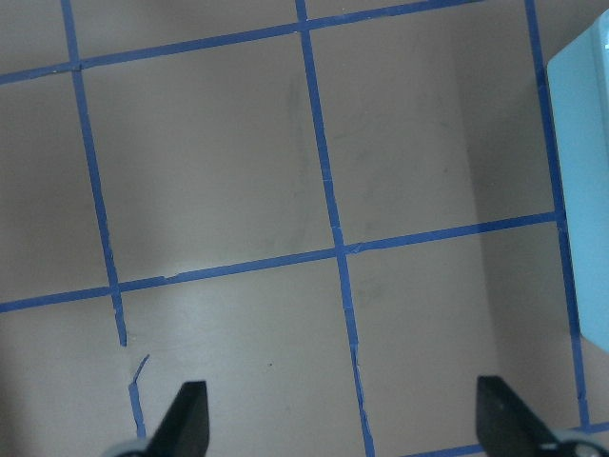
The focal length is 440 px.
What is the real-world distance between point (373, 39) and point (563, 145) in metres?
0.22

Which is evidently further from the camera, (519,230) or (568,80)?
(519,230)

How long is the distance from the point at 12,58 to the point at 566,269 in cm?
62.7

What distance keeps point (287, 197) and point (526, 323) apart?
290 millimetres

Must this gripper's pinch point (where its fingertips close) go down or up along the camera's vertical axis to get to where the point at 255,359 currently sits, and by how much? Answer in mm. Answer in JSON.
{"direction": "down", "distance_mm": 84}

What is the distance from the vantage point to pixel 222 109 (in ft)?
1.52

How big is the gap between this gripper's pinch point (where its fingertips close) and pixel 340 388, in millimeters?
341

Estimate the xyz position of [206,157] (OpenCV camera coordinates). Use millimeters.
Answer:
(-106, -75, 467)

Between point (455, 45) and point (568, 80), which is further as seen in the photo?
point (455, 45)

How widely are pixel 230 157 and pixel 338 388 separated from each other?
10.78 inches

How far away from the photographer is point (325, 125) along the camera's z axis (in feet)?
1.52

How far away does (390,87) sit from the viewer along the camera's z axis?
462 mm

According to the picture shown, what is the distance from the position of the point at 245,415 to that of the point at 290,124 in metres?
0.32

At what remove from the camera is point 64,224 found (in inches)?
18.52

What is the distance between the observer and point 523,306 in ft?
1.56

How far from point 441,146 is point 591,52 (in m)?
0.15

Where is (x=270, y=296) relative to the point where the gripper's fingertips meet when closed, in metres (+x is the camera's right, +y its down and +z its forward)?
(-0.050, 0.015, 0.314)

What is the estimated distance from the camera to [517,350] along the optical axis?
47.7 cm

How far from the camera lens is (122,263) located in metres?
0.47

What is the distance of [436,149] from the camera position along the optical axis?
1.526 ft

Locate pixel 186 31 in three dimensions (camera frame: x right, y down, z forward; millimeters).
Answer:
(-124, -204, 459)

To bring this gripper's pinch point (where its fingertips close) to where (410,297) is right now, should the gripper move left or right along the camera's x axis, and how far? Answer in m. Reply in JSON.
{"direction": "right", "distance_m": 0.100}

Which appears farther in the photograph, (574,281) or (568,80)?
(574,281)

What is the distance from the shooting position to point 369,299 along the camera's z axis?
0.47m

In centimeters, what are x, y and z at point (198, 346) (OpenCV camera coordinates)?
(-11.7, 12.7, 47.7)
